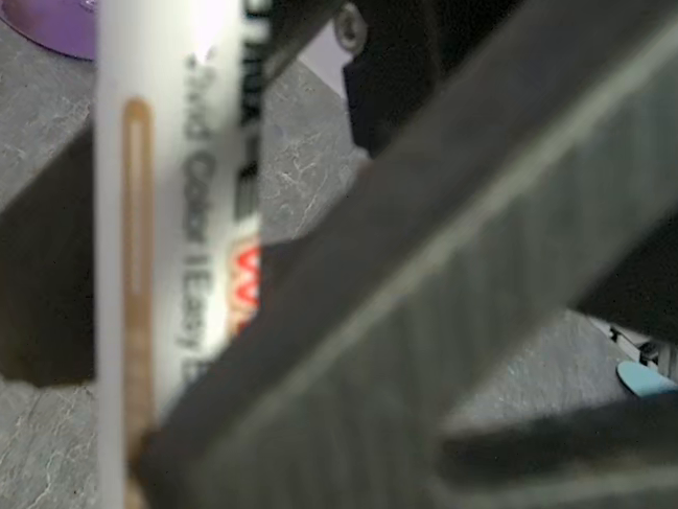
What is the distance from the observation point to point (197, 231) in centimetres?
5.3

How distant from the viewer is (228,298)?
2.18 inches

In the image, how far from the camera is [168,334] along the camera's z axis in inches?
2.10

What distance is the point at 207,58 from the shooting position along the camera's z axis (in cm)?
5.0

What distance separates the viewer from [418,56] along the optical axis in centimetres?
9.4
